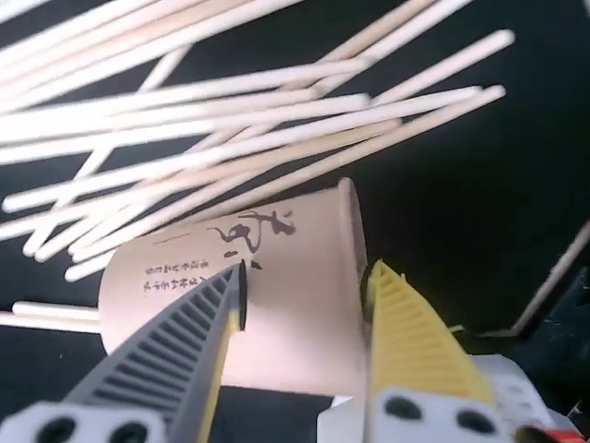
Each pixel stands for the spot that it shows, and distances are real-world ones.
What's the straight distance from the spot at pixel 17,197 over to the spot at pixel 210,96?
103 mm
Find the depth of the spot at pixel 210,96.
172 mm
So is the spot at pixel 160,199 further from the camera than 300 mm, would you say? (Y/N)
N
